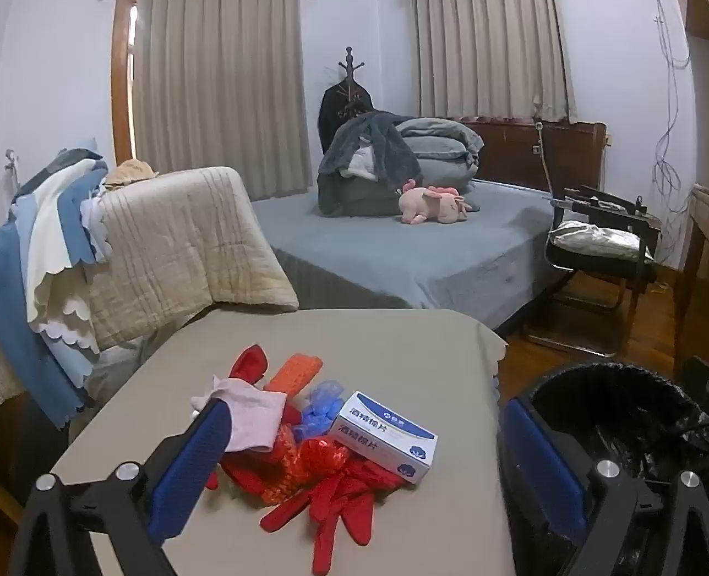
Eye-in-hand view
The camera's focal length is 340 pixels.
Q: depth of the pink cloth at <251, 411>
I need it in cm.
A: 30.2 centimeters
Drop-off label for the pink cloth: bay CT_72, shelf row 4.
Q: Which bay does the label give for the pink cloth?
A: The label gives bay CT_72 for the pink cloth.
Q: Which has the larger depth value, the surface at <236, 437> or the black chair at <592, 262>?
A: The black chair at <592, 262>
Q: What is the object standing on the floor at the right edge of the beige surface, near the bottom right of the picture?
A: It is a bin lined with a black plastic bag.
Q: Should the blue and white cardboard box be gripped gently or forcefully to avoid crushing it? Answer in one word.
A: Gently
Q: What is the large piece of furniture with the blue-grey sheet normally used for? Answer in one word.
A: Sleeping
